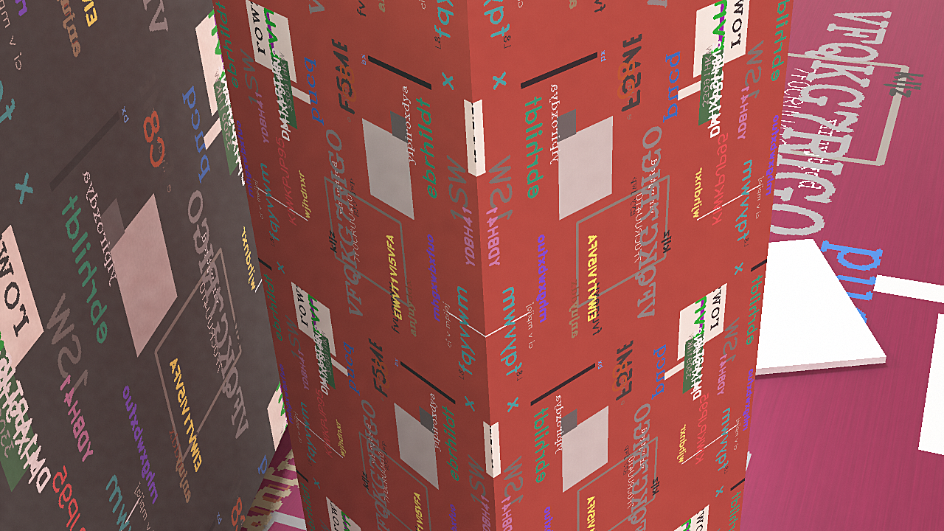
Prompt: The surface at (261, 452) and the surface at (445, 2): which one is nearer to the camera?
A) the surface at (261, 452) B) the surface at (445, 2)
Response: B

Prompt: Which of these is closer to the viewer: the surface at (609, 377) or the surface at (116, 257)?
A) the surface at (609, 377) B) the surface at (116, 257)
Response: A

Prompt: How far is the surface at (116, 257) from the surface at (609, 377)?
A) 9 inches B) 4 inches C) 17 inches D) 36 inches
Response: B

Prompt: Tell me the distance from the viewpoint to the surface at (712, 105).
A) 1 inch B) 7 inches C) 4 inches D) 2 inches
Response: B

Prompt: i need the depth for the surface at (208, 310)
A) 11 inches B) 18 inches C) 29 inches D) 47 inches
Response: A

